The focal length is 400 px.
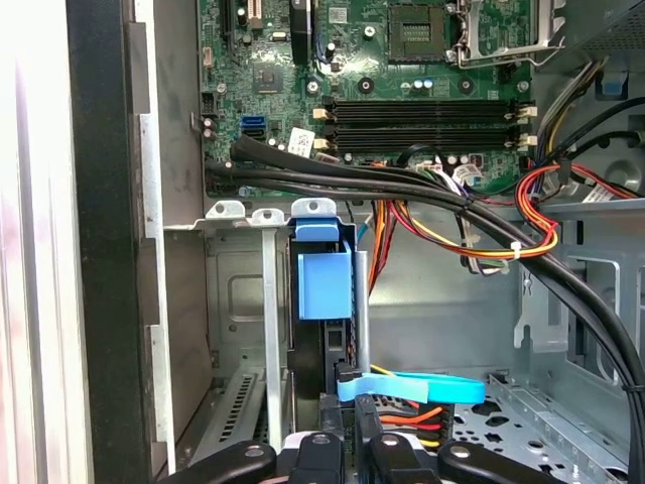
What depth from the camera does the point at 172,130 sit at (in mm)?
233

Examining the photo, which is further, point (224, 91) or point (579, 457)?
point (224, 91)

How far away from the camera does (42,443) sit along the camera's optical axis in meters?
0.14

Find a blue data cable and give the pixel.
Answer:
(413, 385)

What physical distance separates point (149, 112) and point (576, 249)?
0.26 m

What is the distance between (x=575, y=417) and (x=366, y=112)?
0.25 m

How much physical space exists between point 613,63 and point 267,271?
0.30m

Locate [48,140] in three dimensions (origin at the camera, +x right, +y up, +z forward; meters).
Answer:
(-0.093, 0.036, 0.134)

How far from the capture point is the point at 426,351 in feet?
1.06

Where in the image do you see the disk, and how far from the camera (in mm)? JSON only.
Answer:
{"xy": [323, 338], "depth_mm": 164}

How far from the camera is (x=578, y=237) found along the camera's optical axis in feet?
0.83

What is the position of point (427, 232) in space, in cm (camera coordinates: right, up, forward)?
(6.2, 0.8, 23.4)

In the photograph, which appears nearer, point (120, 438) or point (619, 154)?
point (120, 438)

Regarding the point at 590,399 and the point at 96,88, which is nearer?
the point at 96,88

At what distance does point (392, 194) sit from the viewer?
23.2cm

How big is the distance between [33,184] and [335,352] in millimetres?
126

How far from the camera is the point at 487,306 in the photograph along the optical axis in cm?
32.4

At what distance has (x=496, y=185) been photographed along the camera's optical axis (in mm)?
301

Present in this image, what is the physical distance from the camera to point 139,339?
140mm
